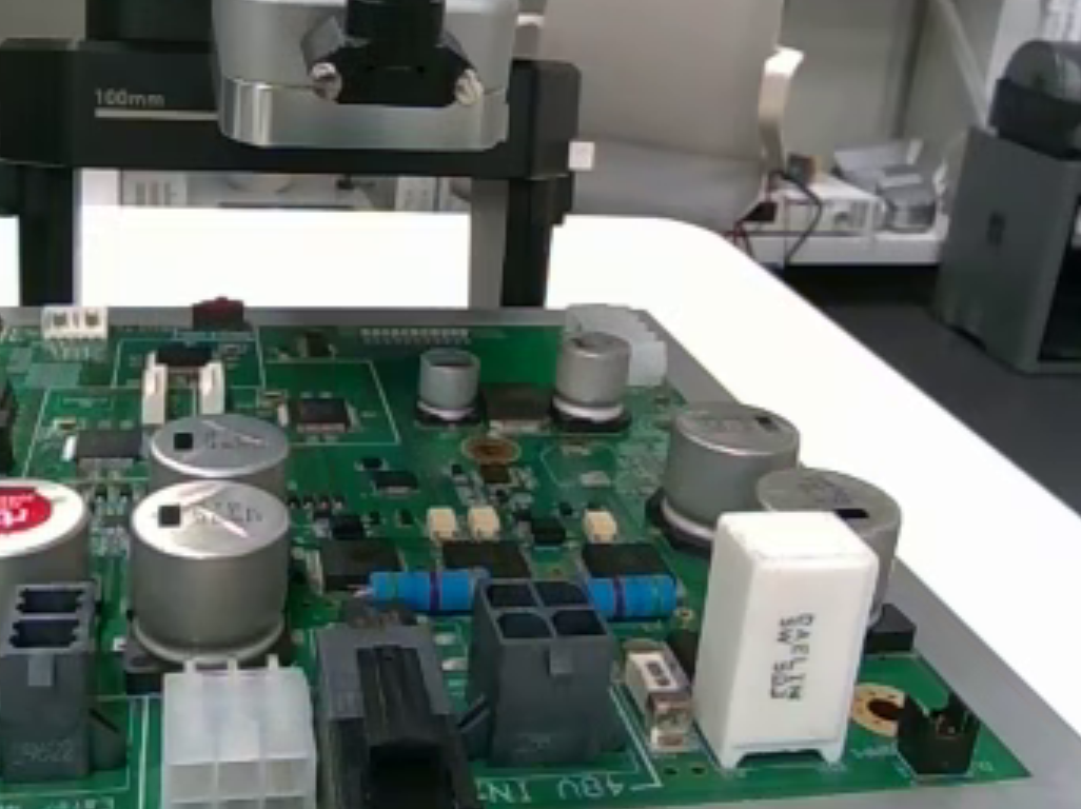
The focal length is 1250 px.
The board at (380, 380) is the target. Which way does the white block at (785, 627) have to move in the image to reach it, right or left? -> left
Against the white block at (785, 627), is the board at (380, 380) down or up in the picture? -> up
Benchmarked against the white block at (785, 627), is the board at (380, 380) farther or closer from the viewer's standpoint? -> farther
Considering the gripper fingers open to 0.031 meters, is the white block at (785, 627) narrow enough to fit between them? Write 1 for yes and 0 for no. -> 1
